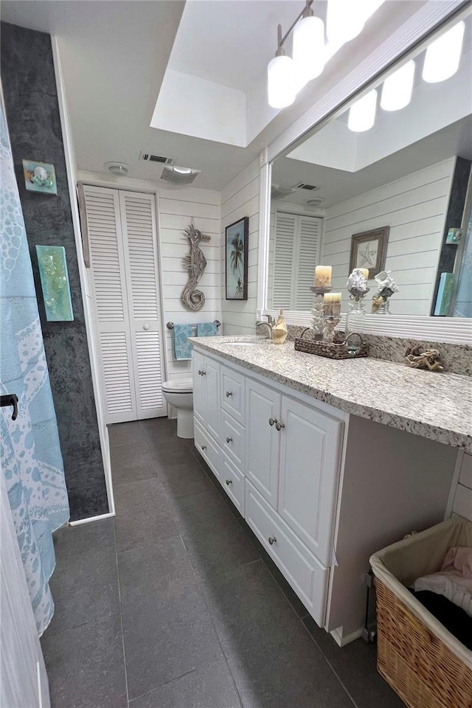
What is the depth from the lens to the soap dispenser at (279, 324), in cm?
167.5
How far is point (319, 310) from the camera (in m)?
1.458
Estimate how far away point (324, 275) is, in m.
1.473
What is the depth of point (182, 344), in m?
2.660
